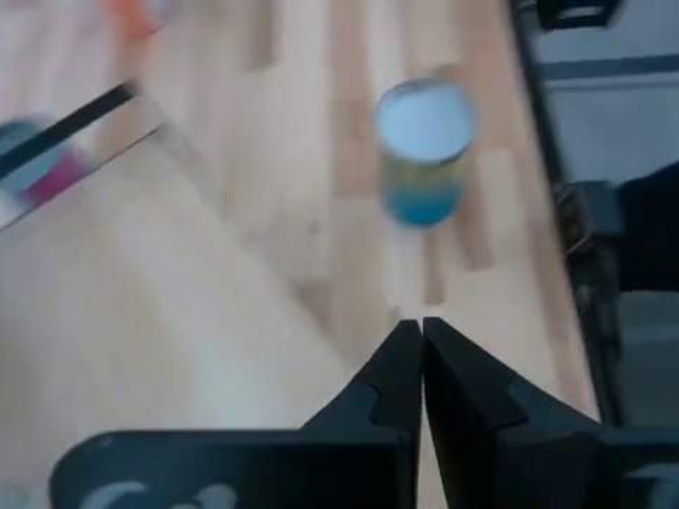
Would sliding the can seen at column 426, row 122 leftward in the image start closing the horizontal gap to the dark edge bar seen at column 600, row 355?
A. no
B. yes
-> A. no
If the arm jogs its gripper a bit to the right in the camera image, does that move it toward or away from the dark edge bar seen at column 600, row 355?
A. toward
B. away from
-> A. toward
